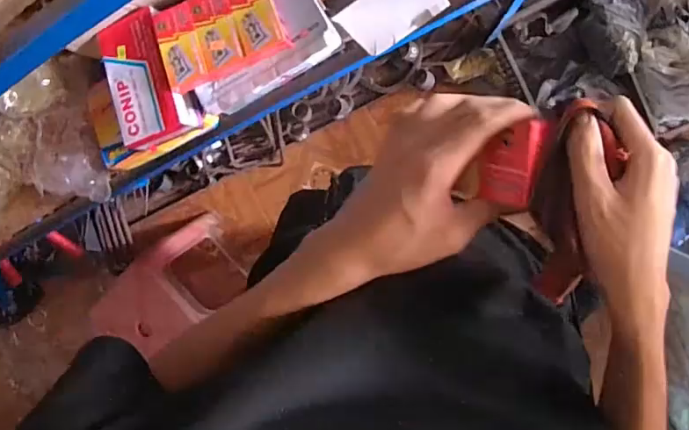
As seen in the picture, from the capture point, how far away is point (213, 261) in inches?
61.23

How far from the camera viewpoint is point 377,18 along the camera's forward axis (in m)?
0.683

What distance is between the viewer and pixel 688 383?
989 mm

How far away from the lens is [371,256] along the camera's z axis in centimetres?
34.8

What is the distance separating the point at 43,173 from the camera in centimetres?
74.8

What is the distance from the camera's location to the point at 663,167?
29.4cm

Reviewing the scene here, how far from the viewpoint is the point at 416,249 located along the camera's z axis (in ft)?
1.126

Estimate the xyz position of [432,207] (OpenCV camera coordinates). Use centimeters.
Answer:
(5.5, -0.4, 33.5)

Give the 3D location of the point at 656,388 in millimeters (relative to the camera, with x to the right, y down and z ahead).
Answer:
(222, 135, 329)

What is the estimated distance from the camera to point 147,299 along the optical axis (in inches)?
45.57

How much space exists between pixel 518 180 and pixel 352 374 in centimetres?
15.2

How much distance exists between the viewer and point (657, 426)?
340 millimetres

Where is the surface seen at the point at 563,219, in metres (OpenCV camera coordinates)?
(0.136, 0.006, 0.316)
